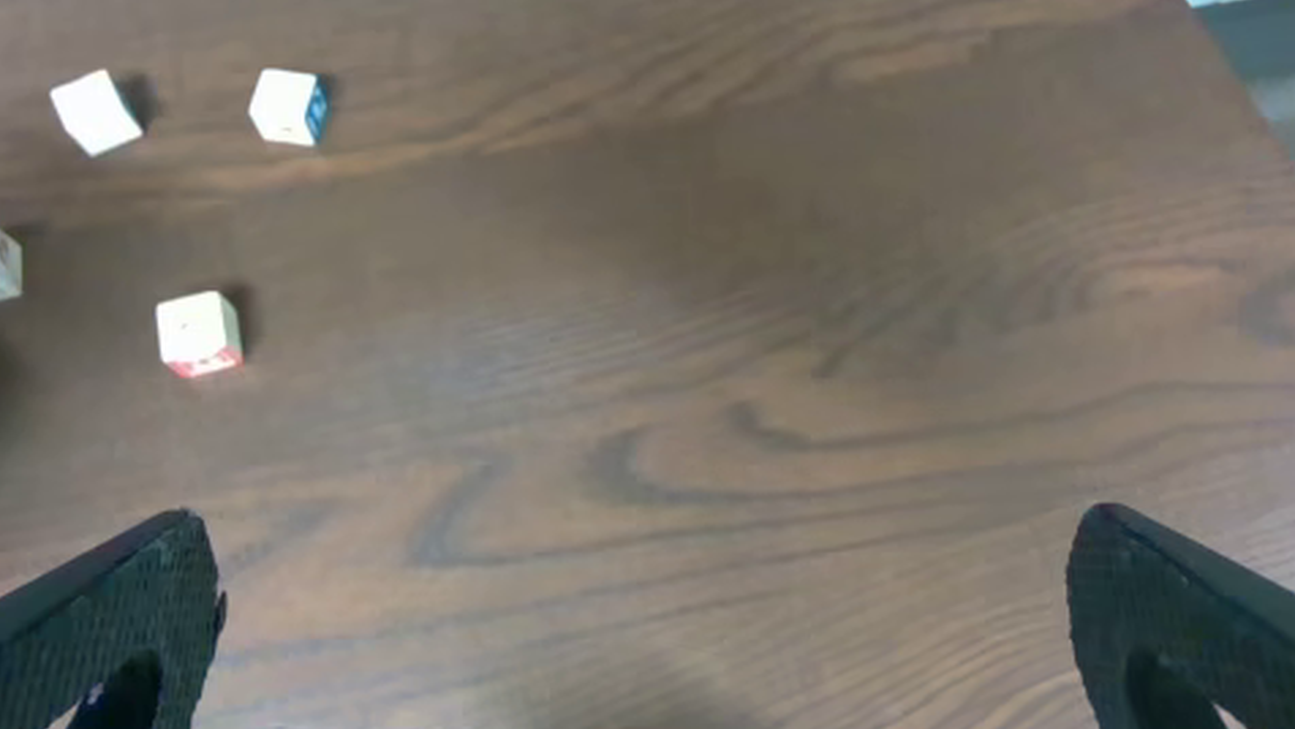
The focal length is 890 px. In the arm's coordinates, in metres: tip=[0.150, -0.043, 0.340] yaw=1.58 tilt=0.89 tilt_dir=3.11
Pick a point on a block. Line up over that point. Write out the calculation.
Block: pixel (197, 316)
Spot straight below the gripper: (588, 664)
Gap right in the picture ~ -0.200 m
Gap up in the picture ~ 0.153 m
Picture right, in the arm's axes = (cos(yaw), sin(yaw)) = (cos(1.58), sin(1.58)) = (-0.009, 1.000)
Picture up, in the arm's axes = (-sin(yaw), cos(yaw)) = (-1.000, -0.009)
Move = gap right * picture right + gap up * picture up = -0.200 * (-0.009, 1.000) + 0.153 * (-1.000, -0.009) = (-0.151, -0.201) m
Target = tip + move = (0.150, -0.043) + (-0.151, -0.201) = (-0.001, -0.244) m
Distance to move = sqrt((-0.151)**2 + (-0.201)**2) = 0.251 m
Lined up before the move (within 0.02 m)? 0.251 >= 0.02, so no
